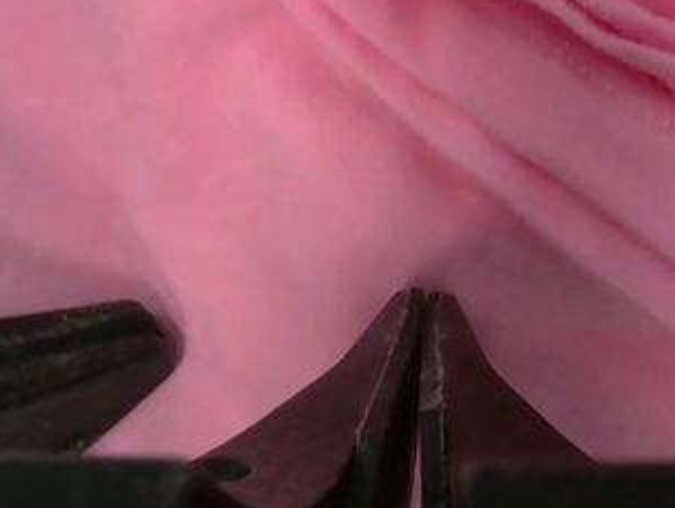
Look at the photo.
Which is the more distant of point (466, 112) and point (132, 301)?
=> point (132, 301)
Next: point (203, 397) or point (673, 165), which is closer to the camera?
=> point (673, 165)
I need to know which is nearer the camera, point (546, 208) or point (139, 43).
=> point (546, 208)
please estimate depth for point (627, 12)
=> 11.2 centimeters
How far are point (627, 12) and point (139, 43) from each other?
=> 9.5 centimeters
